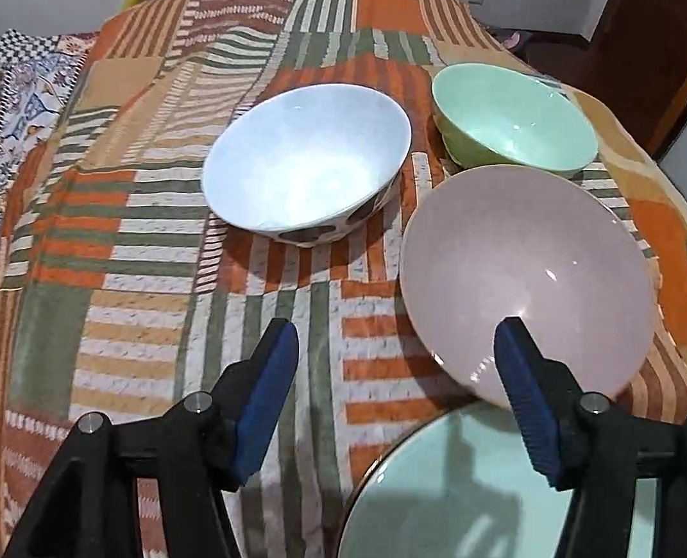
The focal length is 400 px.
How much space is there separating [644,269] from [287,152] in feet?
0.870

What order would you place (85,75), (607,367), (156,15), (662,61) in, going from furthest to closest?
(662,61) > (156,15) > (85,75) > (607,367)

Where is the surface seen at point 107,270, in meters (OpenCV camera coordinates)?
(-0.179, 0.000, 0.259)

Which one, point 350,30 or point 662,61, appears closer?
point 350,30

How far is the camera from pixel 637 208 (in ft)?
0.884

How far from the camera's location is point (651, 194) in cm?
28.3

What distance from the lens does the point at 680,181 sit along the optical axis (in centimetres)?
97.1

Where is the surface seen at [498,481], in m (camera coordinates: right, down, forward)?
(0.078, 0.113, 0.182)

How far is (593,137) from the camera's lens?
0.257 meters

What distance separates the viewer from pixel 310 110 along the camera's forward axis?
0.285 metres

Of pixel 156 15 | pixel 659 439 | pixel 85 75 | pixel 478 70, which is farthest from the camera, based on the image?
pixel 156 15

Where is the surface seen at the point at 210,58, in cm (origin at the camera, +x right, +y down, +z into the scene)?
(-17.4, -26.2, 41.1)

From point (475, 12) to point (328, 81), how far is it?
162.3 centimetres

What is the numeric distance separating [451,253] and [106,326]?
0.237 metres

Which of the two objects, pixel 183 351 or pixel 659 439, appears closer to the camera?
pixel 659 439

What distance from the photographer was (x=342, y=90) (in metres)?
0.274

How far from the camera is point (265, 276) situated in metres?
0.258

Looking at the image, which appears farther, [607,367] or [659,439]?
[607,367]

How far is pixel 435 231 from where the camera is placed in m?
0.217

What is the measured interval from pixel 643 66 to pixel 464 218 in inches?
81.06

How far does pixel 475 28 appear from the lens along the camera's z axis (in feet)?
1.773

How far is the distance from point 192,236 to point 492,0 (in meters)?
1.863

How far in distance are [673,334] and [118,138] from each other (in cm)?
51.4
